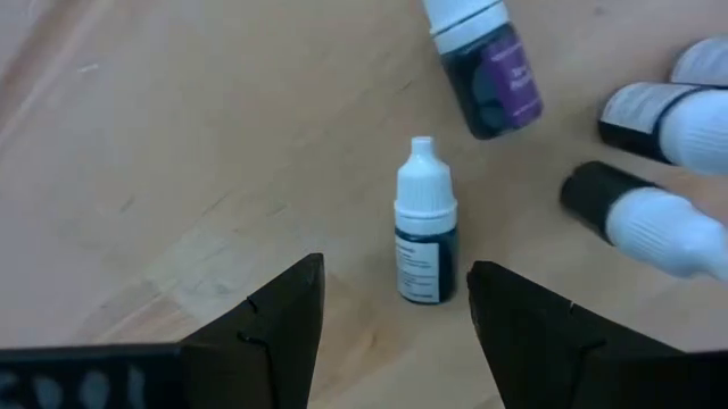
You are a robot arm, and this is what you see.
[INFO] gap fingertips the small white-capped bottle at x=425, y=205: 23 millimetres
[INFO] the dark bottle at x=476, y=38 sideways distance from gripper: right 15 millimetres
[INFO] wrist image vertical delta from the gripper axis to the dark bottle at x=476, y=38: up 63 millimetres
